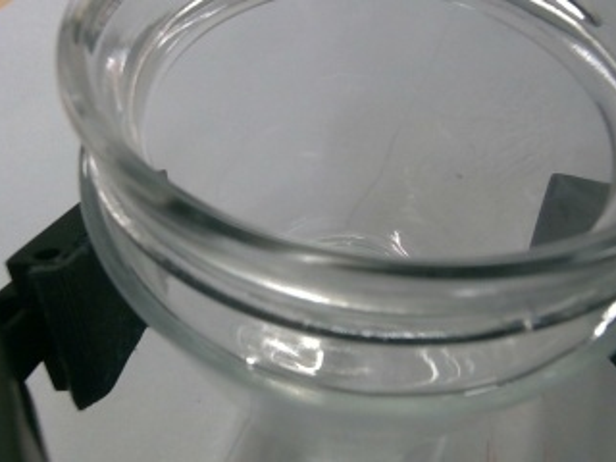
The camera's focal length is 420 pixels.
Comparing the spot at pixel <149, 387> with the spot at pixel <60, 283>, the nearer to the camera is the spot at pixel <60, 283>.
The spot at pixel <160, 403> has a depth from the camera of 17.1 cm.
Measured from the camera, the spot at pixel <214, 391> is 17.4 cm away.
In this image, the depth of the spot at pixel <143, 374> is roughly 17.7 cm.
Taking depth into account, the spot at pixel <60, 283> and the spot at pixel <593, 409> are 20.1 cm apart.
Relative to the camera, the spot at pixel <164, 389> sits at a depth of 17.4 cm.
Taking depth into account, the spot at pixel <214, 391> and the spot at pixel <149, 387> are 2.7 cm apart.
In camera coordinates, the spot at pixel <593, 409> has a depth of 16.9 cm.
